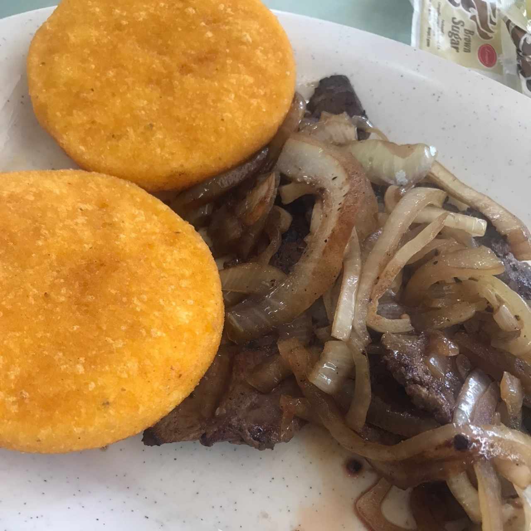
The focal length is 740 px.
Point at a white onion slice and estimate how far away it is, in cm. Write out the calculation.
Position in the image: (388, 249)
Edge pixels: (352, 327), (419, 188)
Span in pixels = sqrt((419 - 352)^2 + (327 - 188)^2) = 154 px
Physical span: about 5.6 cm
Distance from the camera = focal length * physical span / span in pixels = 740 * 5.6 / 154 = 26.9 cm
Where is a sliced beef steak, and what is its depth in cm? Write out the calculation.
Position in the image: (230, 405)
Edge pixels: (142, 439), (295, 381)
Span in pixels = sqrt((295 - 142)^2 + (439 - 381)^2) = 164 px
Physical span: about 5.9 cm
Distance from the camera = focal length * physical span / span in pixels = 740 * 5.9 / 164 = 26.6 cm
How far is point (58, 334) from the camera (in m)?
0.233
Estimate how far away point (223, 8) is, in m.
0.286
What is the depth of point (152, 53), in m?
0.271
